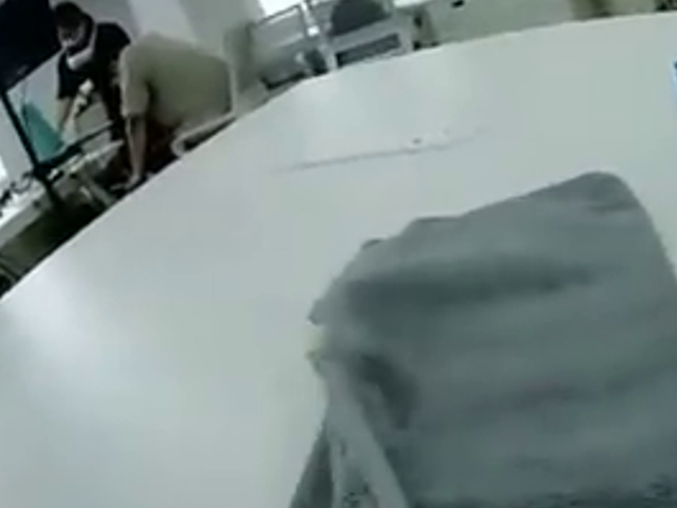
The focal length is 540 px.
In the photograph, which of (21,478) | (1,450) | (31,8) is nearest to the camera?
(21,478)

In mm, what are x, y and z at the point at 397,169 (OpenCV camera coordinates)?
(59, -86, 543)

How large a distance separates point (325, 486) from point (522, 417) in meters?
0.088

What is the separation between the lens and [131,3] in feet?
13.168

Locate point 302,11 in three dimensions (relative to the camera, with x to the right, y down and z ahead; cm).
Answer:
(-23.6, -142.2, 293.9)

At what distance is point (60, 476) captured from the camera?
314 millimetres

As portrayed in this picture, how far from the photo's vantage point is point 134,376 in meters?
0.392

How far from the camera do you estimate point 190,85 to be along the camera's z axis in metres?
2.058

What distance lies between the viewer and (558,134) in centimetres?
47.3

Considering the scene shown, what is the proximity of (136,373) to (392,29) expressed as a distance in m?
2.654

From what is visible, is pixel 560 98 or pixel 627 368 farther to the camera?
pixel 560 98

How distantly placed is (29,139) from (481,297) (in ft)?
6.817

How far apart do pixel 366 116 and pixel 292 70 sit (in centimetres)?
234.4

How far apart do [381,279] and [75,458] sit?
9.75 inches

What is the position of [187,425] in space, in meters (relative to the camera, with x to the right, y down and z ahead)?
(-0.095, 0.104, 0.312)

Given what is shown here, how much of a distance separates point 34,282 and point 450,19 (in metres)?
2.464

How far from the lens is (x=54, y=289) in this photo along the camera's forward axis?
0.702 metres

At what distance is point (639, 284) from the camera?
0.231m

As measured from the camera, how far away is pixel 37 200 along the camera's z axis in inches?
81.38

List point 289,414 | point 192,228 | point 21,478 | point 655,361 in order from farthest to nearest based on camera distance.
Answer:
1. point 192,228
2. point 21,478
3. point 289,414
4. point 655,361

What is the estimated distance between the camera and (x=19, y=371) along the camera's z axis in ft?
1.659

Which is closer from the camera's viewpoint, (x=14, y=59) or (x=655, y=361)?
(x=655, y=361)

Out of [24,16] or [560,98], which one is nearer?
[560,98]
